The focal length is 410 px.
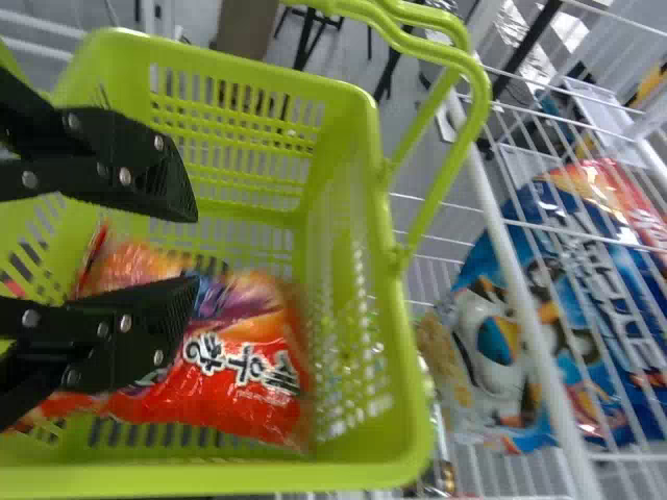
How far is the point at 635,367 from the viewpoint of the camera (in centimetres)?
34.3

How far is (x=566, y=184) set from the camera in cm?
42.9

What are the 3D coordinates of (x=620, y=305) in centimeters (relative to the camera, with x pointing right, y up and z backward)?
(25.3, -5.2, -36.4)

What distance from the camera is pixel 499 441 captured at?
45.4cm

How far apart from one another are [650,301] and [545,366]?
0.621ft

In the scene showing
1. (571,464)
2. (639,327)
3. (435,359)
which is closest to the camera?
(571,464)

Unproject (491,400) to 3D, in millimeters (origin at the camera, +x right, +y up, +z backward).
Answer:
(162, -163, -433)

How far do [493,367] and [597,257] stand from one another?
0.152m

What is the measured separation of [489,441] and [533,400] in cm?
10.0

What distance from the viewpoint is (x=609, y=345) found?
1.173 feet

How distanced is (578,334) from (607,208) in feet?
0.433

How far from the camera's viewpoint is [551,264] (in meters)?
0.417

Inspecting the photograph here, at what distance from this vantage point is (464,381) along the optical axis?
1.536 feet

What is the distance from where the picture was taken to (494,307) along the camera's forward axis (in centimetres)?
45.1

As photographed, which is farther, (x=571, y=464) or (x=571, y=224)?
(x=571, y=224)

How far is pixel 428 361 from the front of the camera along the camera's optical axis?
538 mm

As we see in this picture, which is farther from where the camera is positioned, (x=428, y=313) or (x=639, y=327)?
(x=428, y=313)

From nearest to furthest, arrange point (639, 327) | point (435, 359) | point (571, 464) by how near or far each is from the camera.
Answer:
1. point (571, 464)
2. point (639, 327)
3. point (435, 359)

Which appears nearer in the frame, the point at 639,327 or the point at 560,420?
the point at 560,420

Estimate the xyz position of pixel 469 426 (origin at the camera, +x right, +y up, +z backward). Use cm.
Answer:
(14.7, -20.2, -45.9)

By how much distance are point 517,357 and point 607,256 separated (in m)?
0.131

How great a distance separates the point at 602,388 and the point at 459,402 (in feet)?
0.522

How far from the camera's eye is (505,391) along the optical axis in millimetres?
420
